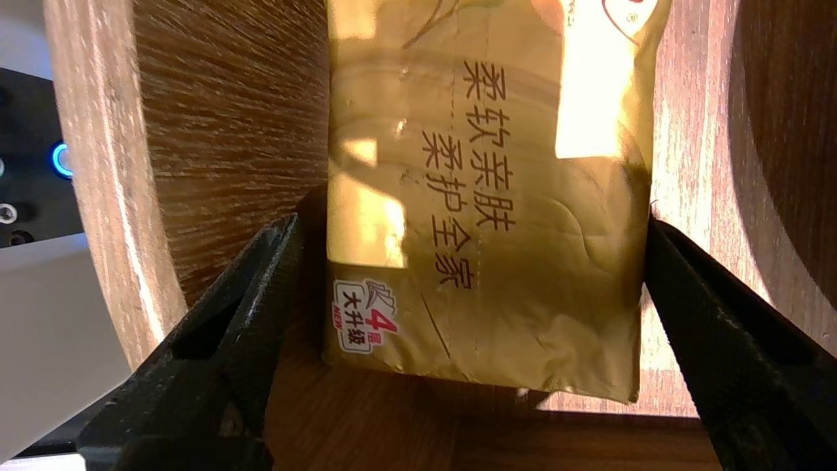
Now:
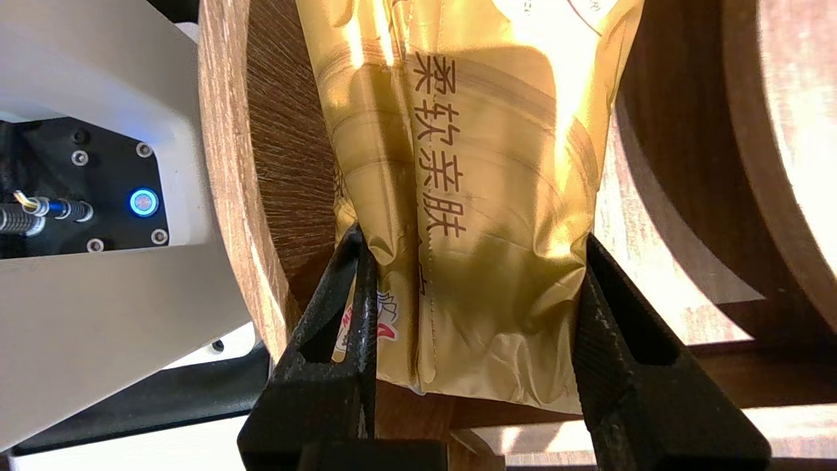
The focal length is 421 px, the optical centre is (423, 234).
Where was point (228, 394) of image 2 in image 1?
hidden
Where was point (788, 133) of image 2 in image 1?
out of view
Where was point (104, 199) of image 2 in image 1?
[21, 152]
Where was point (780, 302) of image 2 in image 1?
out of view
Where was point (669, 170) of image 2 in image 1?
[792, 184]
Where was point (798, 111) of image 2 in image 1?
out of view
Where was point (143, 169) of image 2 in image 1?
hidden
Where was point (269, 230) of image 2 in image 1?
[175, 262]
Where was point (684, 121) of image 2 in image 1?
[832, 113]
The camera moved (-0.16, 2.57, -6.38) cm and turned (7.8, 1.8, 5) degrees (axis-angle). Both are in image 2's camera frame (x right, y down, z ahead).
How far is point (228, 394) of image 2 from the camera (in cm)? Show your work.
In image 1: hidden, so can't triangulate
Depth by eye ≈ 23.5 cm
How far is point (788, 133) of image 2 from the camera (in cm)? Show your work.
In image 1: out of view, so can't triangulate
Depth by eye ≈ 12.7 cm
